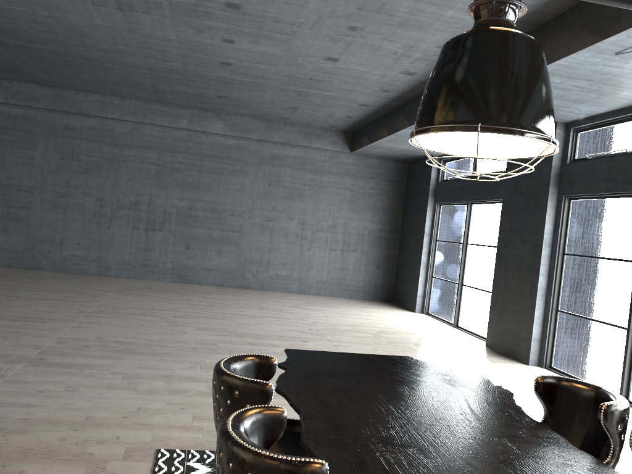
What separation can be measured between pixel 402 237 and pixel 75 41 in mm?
9031

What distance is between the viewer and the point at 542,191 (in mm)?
8662

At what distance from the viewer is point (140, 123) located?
13.4 meters

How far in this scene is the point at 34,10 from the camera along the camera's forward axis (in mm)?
7674

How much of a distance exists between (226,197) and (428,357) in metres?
7.36

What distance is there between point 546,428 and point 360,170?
12173mm

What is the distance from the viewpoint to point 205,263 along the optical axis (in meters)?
13.8

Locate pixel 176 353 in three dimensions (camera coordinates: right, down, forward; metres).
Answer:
(-1.73, 1.52, 6.81)

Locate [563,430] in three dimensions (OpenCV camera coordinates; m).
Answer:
(1.29, 1.04, 2.87)

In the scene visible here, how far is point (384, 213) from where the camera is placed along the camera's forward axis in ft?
48.1

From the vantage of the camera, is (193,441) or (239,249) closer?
(193,441)

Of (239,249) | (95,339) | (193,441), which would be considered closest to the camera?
(193,441)

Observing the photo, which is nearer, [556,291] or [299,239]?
[556,291]

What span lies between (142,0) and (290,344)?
5045 millimetres

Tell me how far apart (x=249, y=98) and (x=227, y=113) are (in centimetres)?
207

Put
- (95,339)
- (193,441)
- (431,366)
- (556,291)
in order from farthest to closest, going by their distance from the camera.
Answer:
(556,291), (95,339), (193,441), (431,366)

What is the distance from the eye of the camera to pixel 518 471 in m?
2.04

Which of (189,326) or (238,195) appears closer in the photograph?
(189,326)

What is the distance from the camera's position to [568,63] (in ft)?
19.4

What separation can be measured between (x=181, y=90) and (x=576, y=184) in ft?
26.0

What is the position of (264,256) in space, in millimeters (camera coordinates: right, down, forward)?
(-1326, 643, 14079)

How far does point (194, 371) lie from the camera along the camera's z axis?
240 inches

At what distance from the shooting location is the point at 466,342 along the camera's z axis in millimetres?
9953
